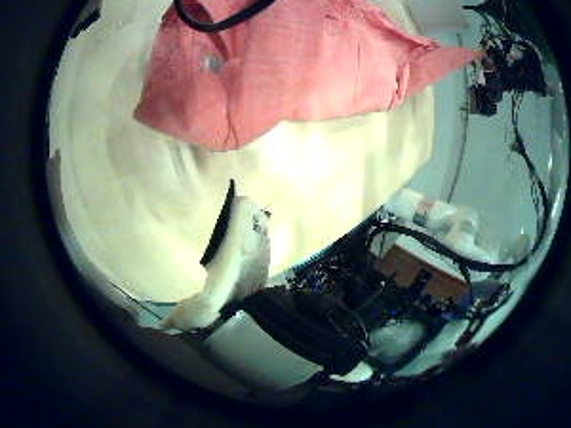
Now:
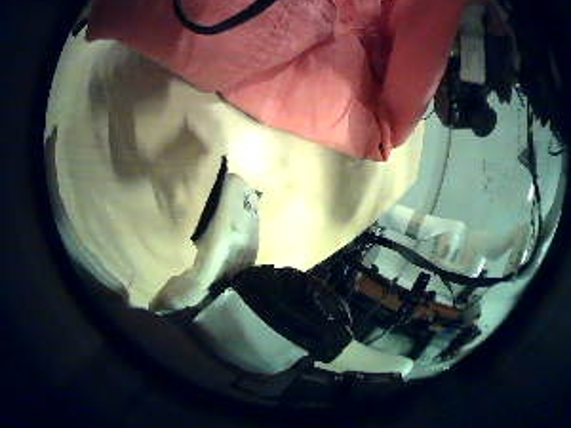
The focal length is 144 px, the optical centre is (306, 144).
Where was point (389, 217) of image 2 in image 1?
[396, 203]
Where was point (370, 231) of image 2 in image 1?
[377, 217]
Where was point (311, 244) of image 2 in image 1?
[285, 247]
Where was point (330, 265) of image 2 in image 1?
[332, 255]
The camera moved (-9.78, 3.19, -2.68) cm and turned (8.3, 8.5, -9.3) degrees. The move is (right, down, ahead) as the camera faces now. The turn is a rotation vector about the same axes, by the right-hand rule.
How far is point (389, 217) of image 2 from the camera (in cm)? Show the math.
In image 1: (396, 203)
Lens distortion: too large to triangulate
Depth ≈ 41.5 cm
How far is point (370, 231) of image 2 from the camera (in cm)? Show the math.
In image 1: (377, 217)
Lens distortion: too large to triangulate
Depth ≈ 44.0 cm
